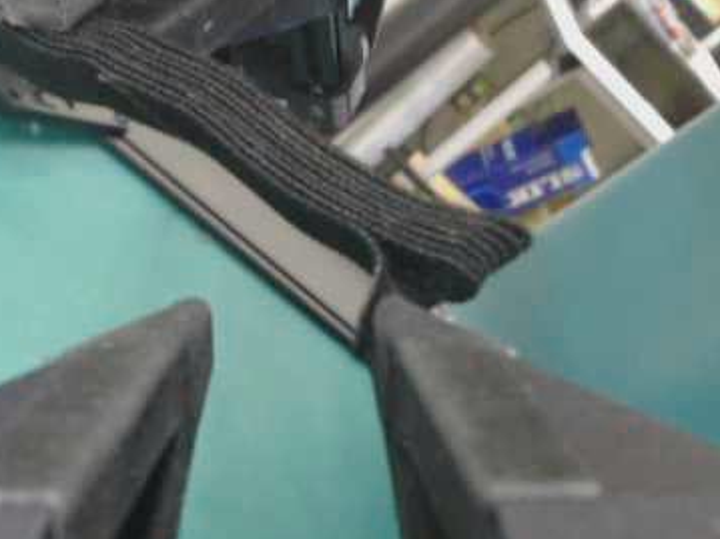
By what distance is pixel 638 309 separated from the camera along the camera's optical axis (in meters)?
0.763

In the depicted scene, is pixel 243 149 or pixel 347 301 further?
pixel 347 301

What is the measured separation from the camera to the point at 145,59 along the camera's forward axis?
0.640 feet

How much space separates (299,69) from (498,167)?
2.516 meters

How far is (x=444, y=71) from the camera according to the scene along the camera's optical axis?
2.840 meters

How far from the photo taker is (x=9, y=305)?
0.528m

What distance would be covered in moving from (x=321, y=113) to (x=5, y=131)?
35.3 cm

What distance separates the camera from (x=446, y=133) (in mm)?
2955

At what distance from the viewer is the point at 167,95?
189 mm

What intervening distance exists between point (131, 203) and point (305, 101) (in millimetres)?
384

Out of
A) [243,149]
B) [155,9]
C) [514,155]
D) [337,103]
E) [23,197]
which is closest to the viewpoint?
[243,149]

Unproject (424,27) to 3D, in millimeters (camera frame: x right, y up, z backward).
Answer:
(134, 509, -2742)

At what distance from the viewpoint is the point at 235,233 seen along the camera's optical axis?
726 mm

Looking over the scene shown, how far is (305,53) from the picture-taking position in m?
0.284

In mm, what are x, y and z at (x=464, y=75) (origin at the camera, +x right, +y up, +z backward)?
(227, 426, -2862)

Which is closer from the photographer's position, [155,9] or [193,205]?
[155,9]

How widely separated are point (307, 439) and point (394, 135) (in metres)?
2.261

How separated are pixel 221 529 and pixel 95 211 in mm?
177

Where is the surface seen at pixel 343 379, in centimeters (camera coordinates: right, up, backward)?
(-0.9, -6.2, -73.1)

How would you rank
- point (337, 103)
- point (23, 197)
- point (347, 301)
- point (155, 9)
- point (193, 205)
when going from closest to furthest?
point (155, 9)
point (337, 103)
point (23, 197)
point (193, 205)
point (347, 301)

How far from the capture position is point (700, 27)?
9.622 ft

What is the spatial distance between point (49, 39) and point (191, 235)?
0.502 meters
